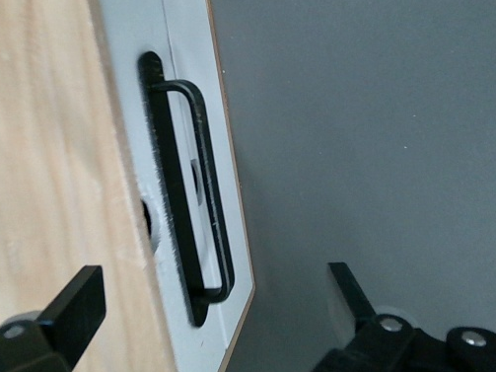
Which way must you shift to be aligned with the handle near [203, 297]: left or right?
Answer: left
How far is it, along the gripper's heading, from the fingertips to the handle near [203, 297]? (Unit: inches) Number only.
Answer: 4.6
